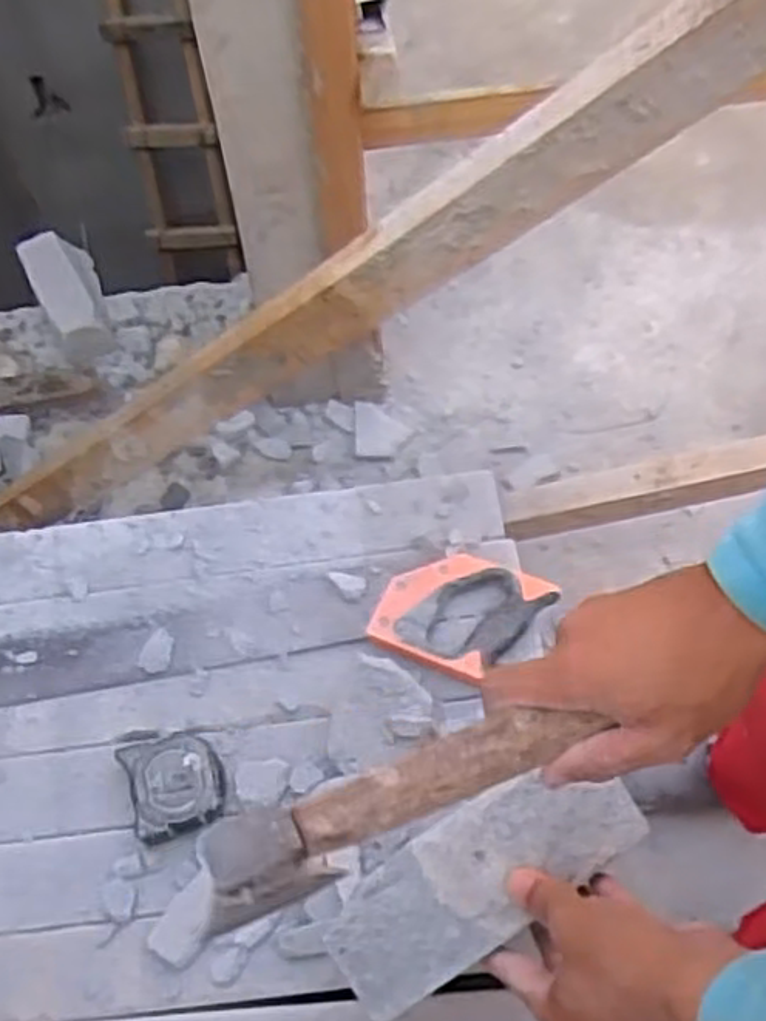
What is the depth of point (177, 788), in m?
0.835
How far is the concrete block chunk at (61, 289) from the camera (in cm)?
153.4
